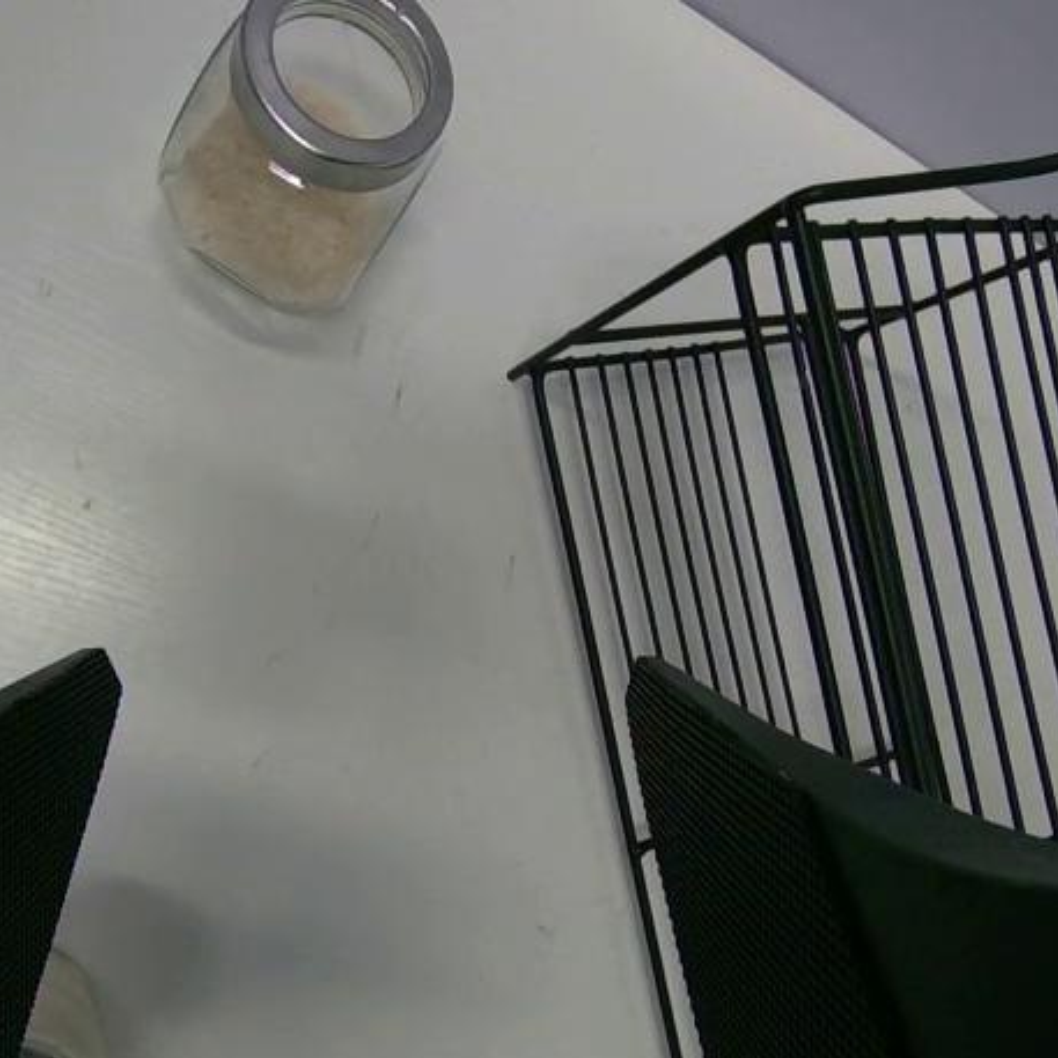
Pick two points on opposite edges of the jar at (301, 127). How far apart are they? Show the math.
Actual size ≈ 7.5 cm
Endpoints: (204, 67), (413, 196)
Size in the image = √((413 − 204)² + (196 − 67)²) = 246 px
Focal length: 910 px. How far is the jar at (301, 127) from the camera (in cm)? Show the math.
Distance from the camera = focal length × actual size / size in the image = 910 × 7.5 / 246 = 27.7 cm
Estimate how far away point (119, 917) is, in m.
0.319
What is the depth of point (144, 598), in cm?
33.2
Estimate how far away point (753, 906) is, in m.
0.096
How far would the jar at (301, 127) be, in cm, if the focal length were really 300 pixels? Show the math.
Distance from the camera = focal length × actual size / size in the image = 300 × 7.5 / 246 = 9.1 cm
